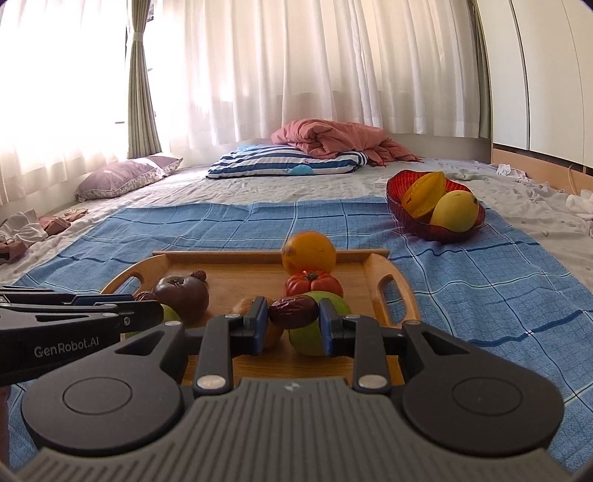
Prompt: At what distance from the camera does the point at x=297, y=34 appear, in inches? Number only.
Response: 54.3

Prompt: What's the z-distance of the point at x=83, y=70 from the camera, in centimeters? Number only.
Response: 103.8

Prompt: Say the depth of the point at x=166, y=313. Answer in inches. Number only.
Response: 8.6

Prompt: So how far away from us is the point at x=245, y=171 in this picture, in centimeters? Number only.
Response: 118.6

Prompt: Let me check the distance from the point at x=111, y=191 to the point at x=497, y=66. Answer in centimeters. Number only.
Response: 218.3

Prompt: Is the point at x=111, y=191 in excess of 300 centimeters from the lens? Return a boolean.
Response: false

